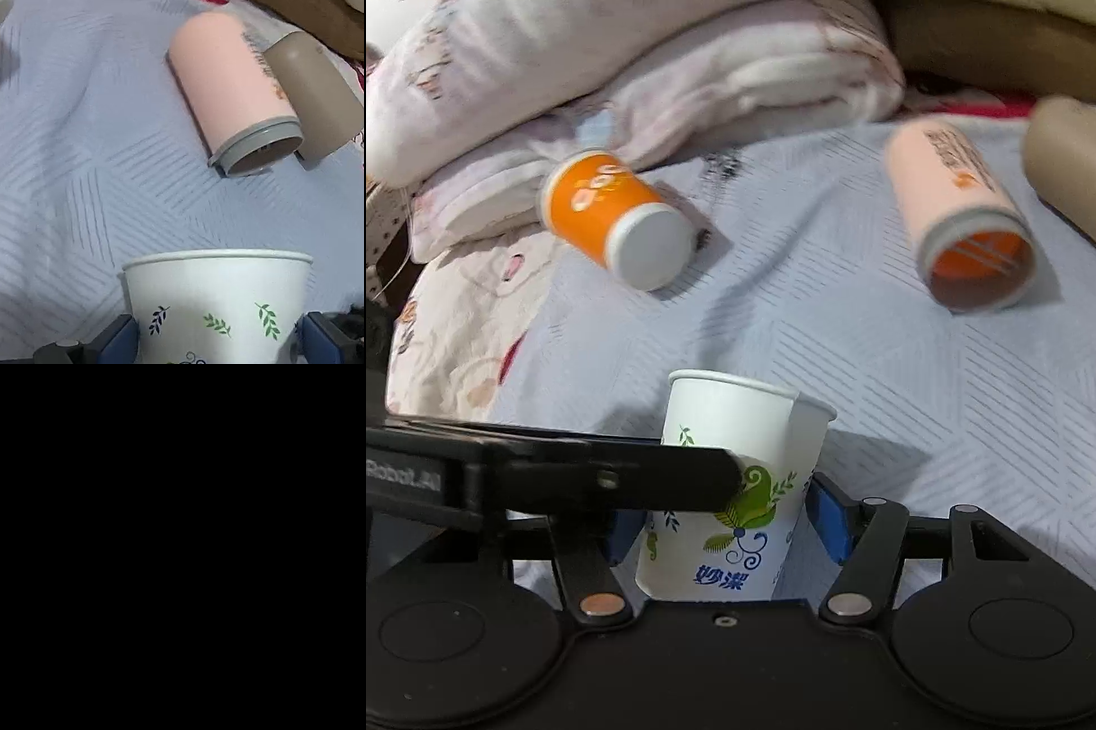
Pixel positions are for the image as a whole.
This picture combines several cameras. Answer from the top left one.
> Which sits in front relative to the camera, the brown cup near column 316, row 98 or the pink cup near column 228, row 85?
pink cup
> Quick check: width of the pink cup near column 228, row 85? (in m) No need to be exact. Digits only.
0.06
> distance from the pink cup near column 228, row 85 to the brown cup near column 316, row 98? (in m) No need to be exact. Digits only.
0.12
